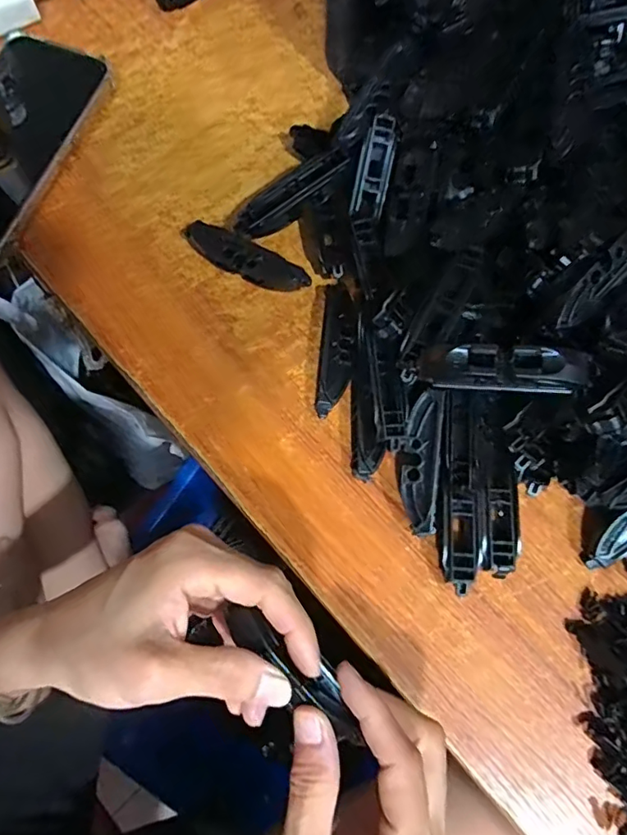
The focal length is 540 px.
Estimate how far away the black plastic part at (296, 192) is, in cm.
32.3
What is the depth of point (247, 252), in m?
0.32
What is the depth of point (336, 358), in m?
0.30
